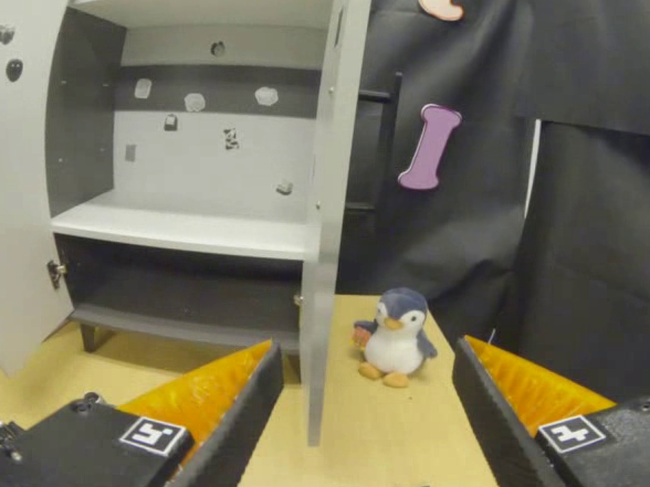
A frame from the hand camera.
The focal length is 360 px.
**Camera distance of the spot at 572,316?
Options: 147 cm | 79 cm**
79 cm

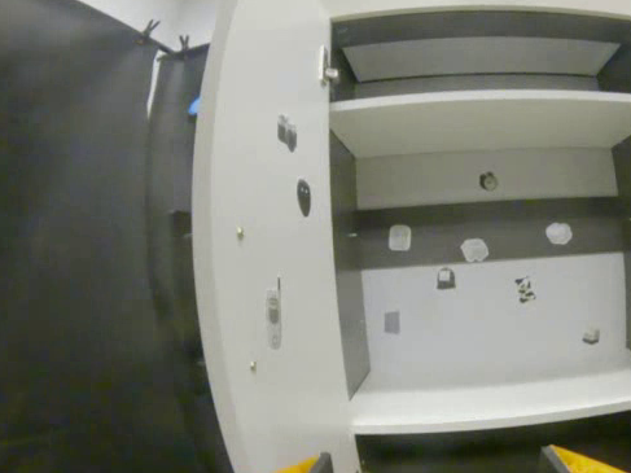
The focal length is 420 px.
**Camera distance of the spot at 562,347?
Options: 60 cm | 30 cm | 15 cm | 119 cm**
60 cm

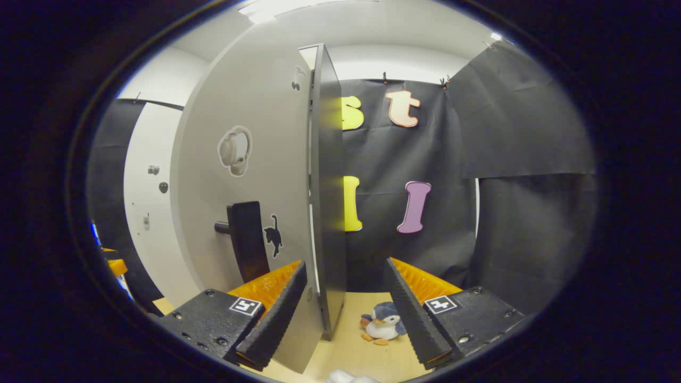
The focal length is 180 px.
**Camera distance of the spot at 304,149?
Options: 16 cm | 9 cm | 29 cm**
29 cm

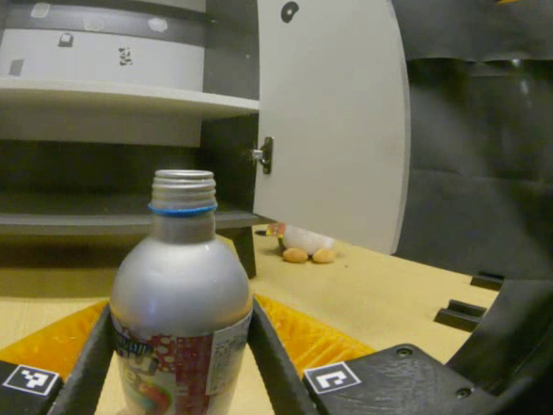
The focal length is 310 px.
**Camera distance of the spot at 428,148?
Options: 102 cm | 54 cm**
102 cm

